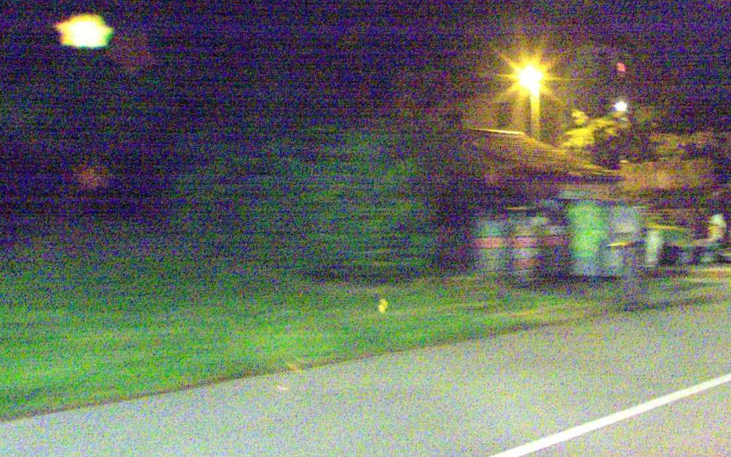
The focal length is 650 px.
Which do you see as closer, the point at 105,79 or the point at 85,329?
the point at 85,329

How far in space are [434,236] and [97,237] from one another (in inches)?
281

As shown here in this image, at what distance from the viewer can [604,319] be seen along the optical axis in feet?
29.9

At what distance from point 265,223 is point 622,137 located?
79.7 feet

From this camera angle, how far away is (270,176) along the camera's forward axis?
12.3 metres

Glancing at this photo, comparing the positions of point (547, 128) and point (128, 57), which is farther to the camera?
point (547, 128)

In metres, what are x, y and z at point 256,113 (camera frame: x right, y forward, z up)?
(-2.12, 12.85, 2.19)

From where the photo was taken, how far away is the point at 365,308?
986 cm

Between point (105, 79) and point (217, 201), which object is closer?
point (105, 79)

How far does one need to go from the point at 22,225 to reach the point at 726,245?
2099cm

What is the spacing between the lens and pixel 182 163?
1412cm

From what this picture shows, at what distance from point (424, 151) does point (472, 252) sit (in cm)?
229

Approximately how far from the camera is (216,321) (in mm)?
8656

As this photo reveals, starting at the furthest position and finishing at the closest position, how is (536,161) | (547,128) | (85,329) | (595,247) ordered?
(547,128) > (536,161) > (595,247) > (85,329)

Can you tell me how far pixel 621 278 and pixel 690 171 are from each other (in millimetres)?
16667

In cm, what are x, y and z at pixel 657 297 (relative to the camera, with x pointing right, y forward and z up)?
(545, 1175, -124)

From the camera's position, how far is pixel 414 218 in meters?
12.1

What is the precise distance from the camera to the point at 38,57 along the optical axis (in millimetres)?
12666

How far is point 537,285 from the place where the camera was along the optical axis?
13437 millimetres

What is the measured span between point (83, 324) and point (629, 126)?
25.2 meters

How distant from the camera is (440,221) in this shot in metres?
14.3

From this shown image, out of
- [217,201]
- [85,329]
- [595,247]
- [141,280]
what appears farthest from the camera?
[595,247]

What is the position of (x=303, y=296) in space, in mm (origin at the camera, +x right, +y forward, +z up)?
(-1049, 11220, -1122)
